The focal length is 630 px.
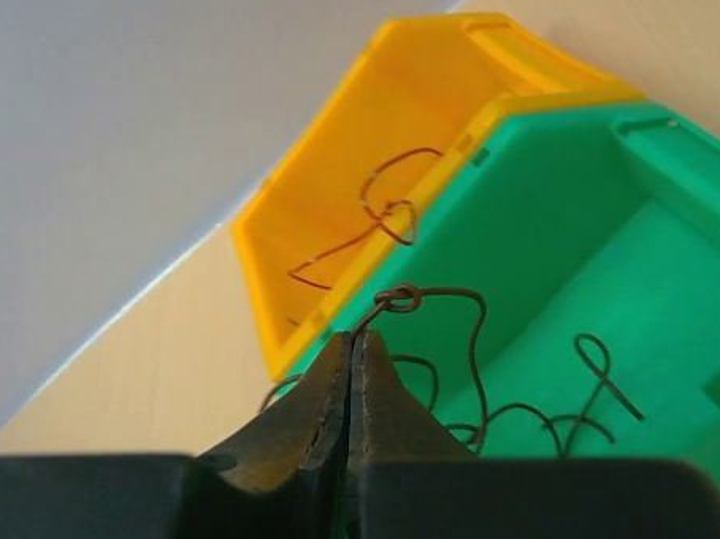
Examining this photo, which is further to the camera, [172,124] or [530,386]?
[172,124]

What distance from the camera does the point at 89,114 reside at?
46.0 centimetres

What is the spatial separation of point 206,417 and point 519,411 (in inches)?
10.50

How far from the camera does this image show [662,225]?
242mm

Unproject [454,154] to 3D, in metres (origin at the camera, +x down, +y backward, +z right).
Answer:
(-0.043, -0.233, 0.035)

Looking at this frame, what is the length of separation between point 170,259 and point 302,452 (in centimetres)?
54.4

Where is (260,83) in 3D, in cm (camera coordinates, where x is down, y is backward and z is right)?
(-13.4, -45.1, -7.1)

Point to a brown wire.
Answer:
(448,292)

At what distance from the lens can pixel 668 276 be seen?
0.762 feet

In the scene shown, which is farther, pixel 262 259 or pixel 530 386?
pixel 262 259

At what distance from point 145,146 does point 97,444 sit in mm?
285

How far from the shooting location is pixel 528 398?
0.841 feet

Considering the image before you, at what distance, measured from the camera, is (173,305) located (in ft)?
1.90

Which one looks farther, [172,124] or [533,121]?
[172,124]

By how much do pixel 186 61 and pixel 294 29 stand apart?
78 mm

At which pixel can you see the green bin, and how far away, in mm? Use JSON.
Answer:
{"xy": [549, 198], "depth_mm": 237}

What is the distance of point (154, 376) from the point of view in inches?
21.62

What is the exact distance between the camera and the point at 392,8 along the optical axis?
1.357 feet

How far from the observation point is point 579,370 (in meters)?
0.24
